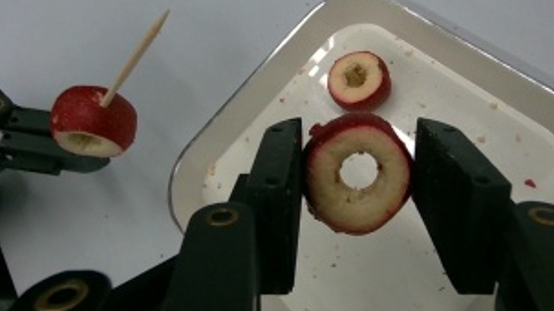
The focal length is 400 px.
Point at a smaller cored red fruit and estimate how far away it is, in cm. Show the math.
Location: (92, 128)
Opposite edges: (93, 86), (93, 156)
Size in the image = 156 - 86 = 70 px
Actual size ≈ 2.8 cm
Distance = focal length * actual size / size in the image = 400 * 2.8 / 70 = 16.0 cm
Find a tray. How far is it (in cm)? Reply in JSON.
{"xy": [372, 295], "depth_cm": 16.3}
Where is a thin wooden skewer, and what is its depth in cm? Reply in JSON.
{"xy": [108, 97], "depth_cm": 14.8}
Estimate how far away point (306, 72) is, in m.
0.215
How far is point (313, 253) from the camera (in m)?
0.177
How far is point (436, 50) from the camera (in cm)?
18.7
